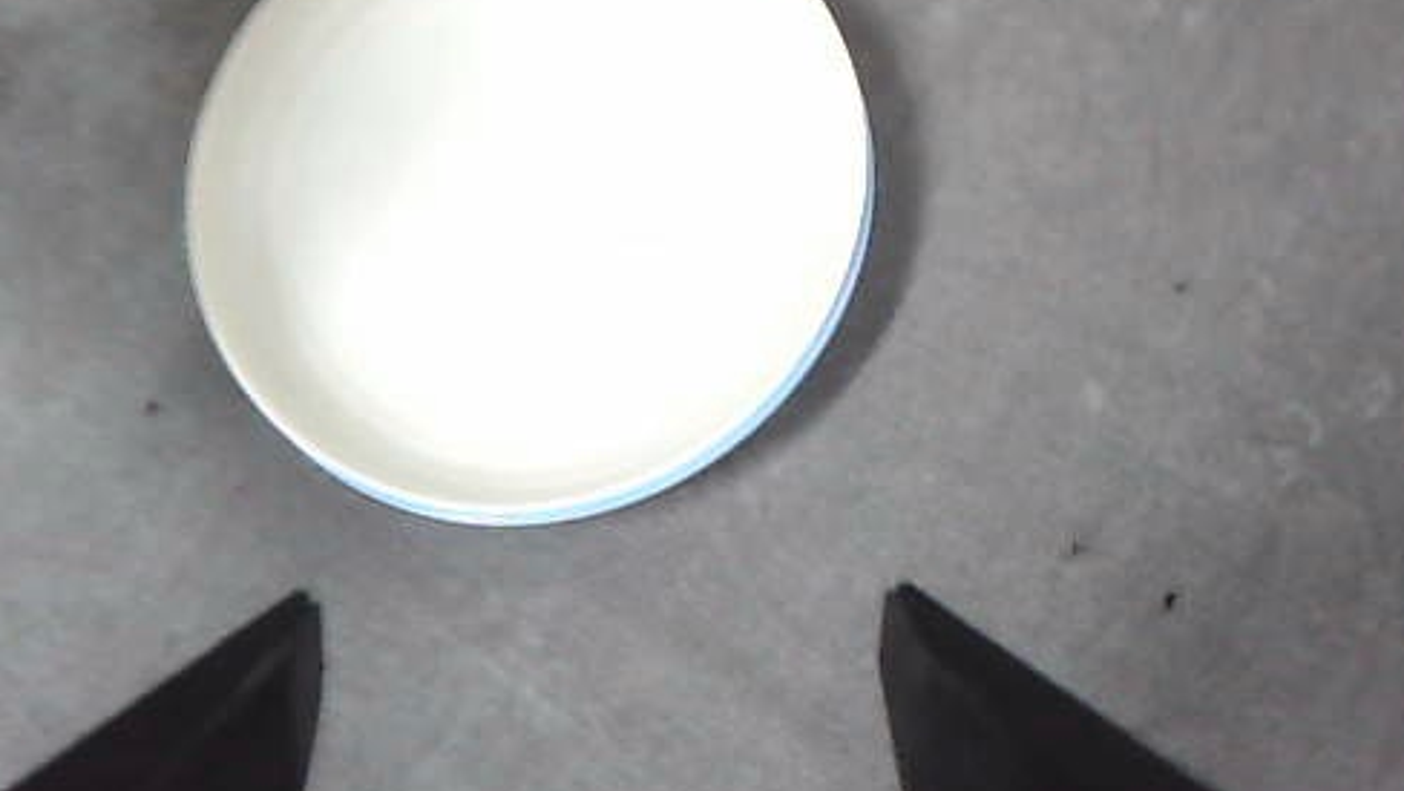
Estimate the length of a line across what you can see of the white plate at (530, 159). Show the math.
Physical span ≈ 20.7 cm
Edge pixels: (188, 191), (870, 191)
Apparent span = 870 − 188 = 682 px
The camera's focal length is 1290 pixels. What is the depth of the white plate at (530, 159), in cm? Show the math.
Depth = focal length × physical span ÷ apparent span = 1290 × 20.7 ÷ 682 = 39.2 cm
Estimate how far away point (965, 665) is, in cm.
10.3
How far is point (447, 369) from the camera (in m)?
0.388
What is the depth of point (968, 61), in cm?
39.4
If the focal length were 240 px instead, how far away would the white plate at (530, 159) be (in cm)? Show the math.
Depth = focal length × physical span ÷ apparent span = 240 × 20.7 ÷ 682 = 7.3 cm
